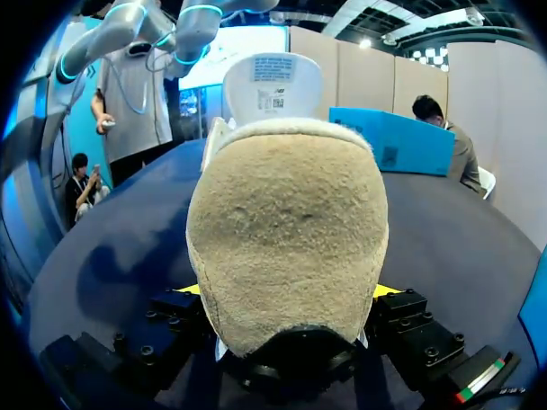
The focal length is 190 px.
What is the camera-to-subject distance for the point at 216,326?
0.061 meters

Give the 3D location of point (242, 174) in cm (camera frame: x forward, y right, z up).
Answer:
(5.4, -0.9, 0.9)

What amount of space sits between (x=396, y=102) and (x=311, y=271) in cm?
276.9

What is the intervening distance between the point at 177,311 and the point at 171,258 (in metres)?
0.119

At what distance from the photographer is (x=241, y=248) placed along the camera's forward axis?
0.056 metres

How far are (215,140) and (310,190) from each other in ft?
0.275

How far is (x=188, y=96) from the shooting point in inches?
69.46

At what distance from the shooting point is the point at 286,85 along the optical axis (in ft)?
0.424

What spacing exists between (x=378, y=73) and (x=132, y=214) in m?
2.693

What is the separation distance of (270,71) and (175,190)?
27.4 centimetres

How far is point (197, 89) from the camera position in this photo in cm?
174.2

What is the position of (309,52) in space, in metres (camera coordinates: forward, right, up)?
(1.544, 0.339, 1.668)

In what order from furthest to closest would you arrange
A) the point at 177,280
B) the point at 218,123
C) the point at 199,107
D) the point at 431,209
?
the point at 199,107, the point at 431,209, the point at 177,280, the point at 218,123

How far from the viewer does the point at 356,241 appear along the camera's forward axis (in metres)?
0.054

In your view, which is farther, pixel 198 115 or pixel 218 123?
pixel 198 115

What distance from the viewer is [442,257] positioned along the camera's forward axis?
0.141 metres

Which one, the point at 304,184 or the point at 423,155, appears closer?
the point at 304,184

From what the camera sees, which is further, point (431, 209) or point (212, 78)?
point (212, 78)

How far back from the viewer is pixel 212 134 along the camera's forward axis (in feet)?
0.366

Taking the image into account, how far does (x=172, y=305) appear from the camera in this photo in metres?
0.065

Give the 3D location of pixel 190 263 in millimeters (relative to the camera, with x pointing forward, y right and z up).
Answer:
(161, -79, -54)

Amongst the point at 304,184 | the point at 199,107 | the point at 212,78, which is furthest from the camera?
the point at 199,107

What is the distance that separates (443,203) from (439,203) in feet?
0.038
